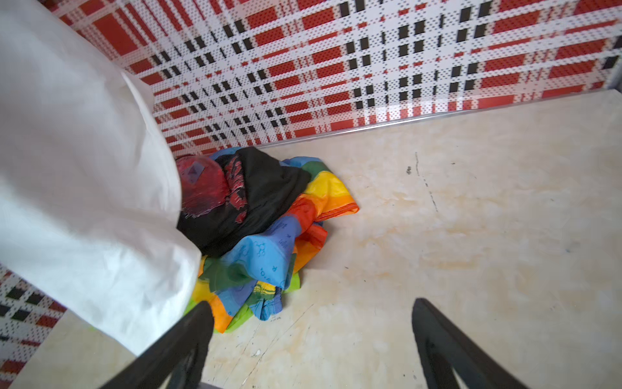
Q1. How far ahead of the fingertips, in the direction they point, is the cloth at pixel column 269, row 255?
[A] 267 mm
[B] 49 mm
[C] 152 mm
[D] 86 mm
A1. [C] 152 mm

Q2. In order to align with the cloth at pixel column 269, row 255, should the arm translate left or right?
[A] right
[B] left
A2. [B] left

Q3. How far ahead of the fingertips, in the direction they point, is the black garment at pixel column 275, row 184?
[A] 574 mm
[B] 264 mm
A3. [B] 264 mm

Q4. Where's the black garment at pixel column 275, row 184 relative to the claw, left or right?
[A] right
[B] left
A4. [B] left

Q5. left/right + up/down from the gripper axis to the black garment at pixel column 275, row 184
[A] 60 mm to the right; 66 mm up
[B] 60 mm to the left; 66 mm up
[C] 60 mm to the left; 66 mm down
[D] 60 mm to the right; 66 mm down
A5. [C] 60 mm to the left; 66 mm down

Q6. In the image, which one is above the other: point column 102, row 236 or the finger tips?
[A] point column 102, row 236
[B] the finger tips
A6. [A] point column 102, row 236

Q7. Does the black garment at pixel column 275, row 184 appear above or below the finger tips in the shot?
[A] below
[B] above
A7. [B] above

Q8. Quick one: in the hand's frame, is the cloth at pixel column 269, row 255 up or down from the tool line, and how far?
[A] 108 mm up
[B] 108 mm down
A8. [B] 108 mm down

